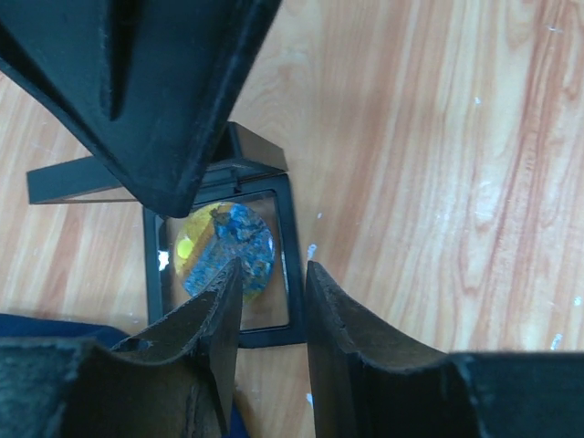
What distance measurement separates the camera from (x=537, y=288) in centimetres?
14.5

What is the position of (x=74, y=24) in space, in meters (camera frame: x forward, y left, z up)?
(0.067, 0.038, 0.034)

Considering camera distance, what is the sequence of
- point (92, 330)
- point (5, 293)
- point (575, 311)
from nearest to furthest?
point (575, 311)
point (92, 330)
point (5, 293)

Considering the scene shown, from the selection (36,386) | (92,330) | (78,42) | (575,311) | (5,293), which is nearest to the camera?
(36,386)

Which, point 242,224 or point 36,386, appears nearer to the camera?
point 36,386

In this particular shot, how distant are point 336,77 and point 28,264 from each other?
18.7cm

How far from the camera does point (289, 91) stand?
18.5 cm

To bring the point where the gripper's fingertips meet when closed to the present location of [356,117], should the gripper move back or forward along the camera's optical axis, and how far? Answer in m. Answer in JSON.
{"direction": "forward", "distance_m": 0.025}

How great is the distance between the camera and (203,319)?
0.09m

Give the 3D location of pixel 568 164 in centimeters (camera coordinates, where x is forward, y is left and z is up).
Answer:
(15.0, -10.3, 2.0)

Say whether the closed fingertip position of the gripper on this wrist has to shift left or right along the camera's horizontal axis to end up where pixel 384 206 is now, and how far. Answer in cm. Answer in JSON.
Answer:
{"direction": "right", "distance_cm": 4.5}

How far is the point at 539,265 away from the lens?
0.480 ft

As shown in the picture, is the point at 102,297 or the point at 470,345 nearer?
the point at 470,345

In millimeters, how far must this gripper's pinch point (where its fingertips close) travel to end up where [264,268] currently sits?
9

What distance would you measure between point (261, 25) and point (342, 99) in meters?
0.12

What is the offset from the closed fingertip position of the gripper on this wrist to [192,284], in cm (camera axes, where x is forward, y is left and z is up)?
(0.9, 3.4, -0.8)

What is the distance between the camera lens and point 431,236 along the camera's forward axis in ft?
0.52

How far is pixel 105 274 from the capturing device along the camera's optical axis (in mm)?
193

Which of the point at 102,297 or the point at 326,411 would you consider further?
the point at 102,297

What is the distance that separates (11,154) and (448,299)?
246 mm

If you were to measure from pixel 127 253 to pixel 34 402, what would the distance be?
0.17 meters

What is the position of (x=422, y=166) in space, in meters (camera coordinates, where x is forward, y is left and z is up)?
(0.163, -0.053, 0.021)

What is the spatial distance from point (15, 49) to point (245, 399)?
146 mm

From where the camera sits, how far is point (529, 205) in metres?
0.15

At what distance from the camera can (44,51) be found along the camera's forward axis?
0.07 meters

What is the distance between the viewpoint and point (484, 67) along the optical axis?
0.16m

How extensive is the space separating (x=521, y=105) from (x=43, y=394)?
178mm
